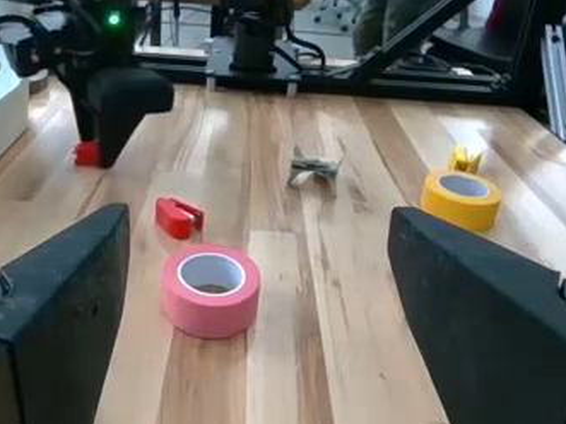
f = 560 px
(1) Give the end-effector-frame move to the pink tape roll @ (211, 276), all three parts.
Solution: left 0.6in; down 5.5in; forward 8.0in
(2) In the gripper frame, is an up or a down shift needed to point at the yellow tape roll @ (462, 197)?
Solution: down
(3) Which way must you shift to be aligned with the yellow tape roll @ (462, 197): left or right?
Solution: right
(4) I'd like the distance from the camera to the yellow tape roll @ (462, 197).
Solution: 17.5in
